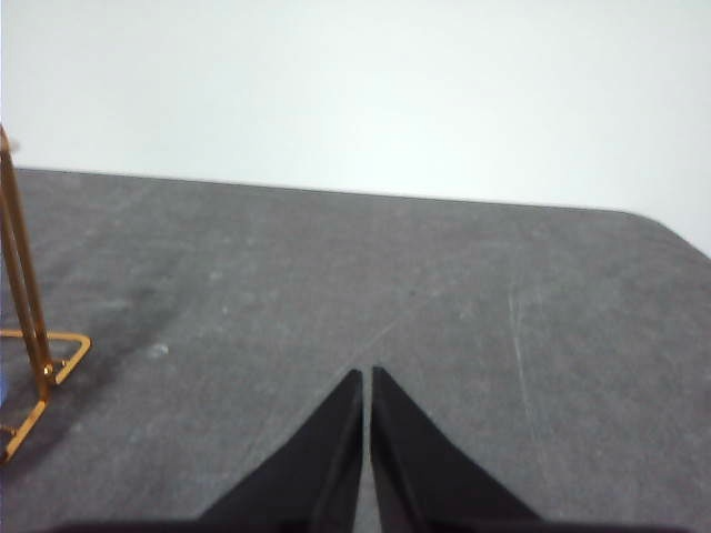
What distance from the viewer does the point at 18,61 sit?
0.65 meters

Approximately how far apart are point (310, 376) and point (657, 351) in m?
0.29

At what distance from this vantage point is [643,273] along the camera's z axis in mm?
561

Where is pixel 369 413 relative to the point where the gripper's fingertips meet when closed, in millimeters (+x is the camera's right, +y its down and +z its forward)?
(2, 67, 201)

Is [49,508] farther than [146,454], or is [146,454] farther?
[146,454]

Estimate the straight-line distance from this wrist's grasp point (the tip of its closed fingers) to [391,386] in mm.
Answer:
15

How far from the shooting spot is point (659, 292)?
52.0cm

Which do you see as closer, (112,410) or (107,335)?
(112,410)

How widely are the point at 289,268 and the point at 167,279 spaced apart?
0.11m

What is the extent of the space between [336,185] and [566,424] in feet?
1.57

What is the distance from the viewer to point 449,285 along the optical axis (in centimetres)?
49.3

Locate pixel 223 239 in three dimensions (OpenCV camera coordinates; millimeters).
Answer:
(-153, -28, 546)

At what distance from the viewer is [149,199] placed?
635 millimetres

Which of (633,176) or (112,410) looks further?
(633,176)

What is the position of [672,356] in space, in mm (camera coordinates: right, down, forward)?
(254, 76, 416)

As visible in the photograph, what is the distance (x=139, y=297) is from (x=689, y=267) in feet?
1.95

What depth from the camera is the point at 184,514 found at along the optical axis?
25.2 centimetres

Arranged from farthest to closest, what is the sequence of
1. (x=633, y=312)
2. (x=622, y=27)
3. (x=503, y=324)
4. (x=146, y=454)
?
1. (x=622, y=27)
2. (x=633, y=312)
3. (x=503, y=324)
4. (x=146, y=454)

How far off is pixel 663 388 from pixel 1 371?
467 mm

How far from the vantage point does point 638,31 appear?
2.055 ft

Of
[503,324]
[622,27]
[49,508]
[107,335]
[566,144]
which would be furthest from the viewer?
[566,144]

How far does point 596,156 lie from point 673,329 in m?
0.32

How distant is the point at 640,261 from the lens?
0.59 m

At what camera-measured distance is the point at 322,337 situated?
399 mm

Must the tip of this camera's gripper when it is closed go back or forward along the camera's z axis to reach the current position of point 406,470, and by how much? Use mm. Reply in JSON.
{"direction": "back", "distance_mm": 45}

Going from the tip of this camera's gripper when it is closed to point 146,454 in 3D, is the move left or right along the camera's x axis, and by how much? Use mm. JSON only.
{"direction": "left", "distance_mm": 124}

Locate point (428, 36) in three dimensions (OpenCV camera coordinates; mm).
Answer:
(80, -288, 631)
